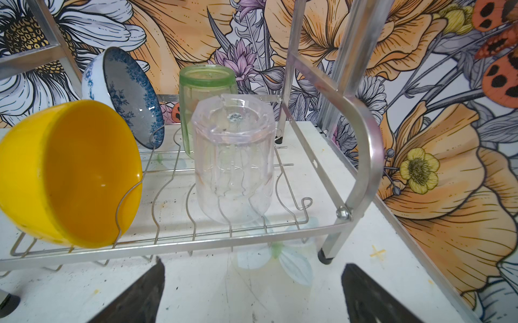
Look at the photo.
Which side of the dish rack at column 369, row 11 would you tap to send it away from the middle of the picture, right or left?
left
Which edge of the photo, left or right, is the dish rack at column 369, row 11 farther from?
left
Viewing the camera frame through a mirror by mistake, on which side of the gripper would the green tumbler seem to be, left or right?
right
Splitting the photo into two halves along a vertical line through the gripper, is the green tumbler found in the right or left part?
left
